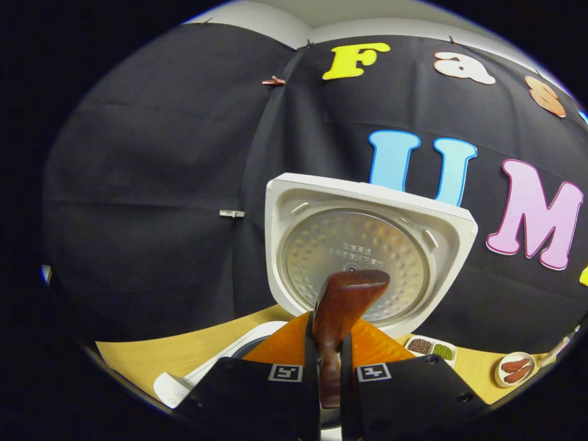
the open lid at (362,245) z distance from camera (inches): 8.5
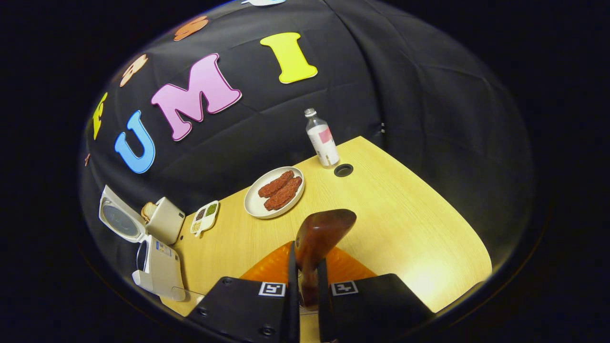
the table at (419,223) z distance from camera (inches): 8.7
